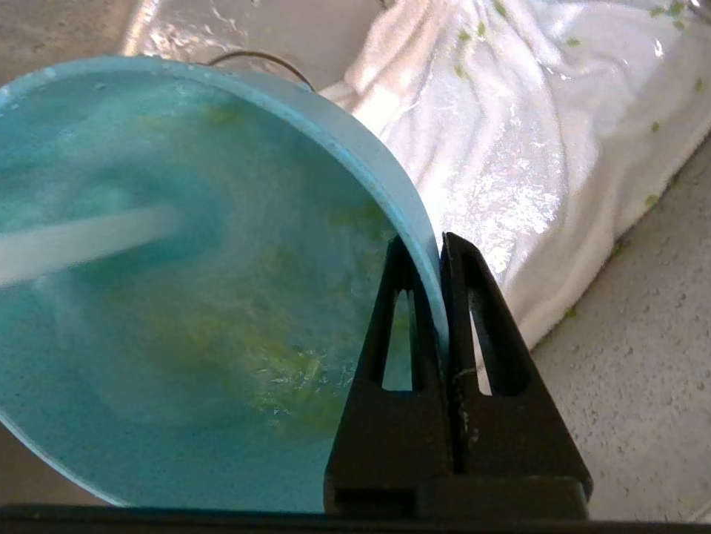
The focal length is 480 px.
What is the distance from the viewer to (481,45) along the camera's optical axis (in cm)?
33.3

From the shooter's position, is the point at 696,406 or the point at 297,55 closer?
the point at 696,406

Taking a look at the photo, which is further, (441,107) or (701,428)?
(441,107)

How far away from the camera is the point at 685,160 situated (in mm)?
318

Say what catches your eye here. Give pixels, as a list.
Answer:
- pale stream (38, 253)
- teal bowl (134, 297)

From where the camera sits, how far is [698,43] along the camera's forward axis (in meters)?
0.308

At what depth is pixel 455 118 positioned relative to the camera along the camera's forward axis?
343mm

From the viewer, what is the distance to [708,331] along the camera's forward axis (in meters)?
0.228

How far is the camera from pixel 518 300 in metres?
0.361

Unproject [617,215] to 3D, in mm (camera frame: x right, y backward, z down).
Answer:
(193, -338, -38)

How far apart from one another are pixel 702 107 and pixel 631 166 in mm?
58

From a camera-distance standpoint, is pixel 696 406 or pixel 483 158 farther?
pixel 483 158

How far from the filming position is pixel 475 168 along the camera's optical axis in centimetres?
34.9

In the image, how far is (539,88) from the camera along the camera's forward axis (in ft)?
1.091

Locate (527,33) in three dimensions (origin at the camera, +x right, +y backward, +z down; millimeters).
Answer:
(122, -328, -165)

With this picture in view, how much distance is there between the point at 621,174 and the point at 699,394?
0.581 feet

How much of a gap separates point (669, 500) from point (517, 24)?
304mm

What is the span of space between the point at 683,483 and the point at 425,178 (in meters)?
0.243
